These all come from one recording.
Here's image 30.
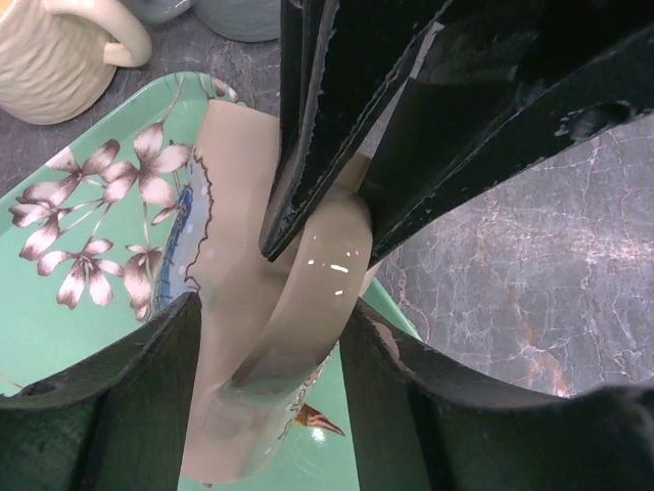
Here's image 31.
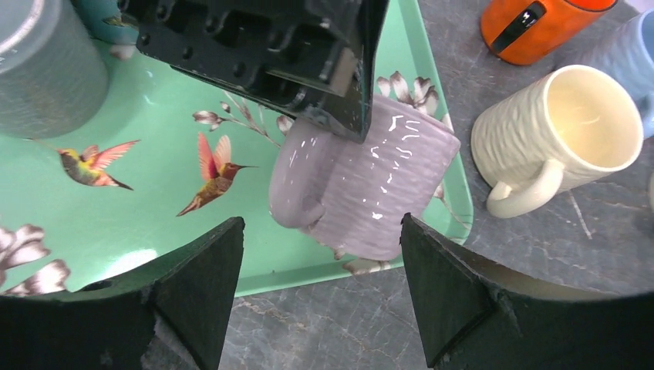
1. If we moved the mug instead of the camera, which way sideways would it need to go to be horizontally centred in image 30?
Right.
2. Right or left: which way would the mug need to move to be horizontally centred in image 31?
Left.
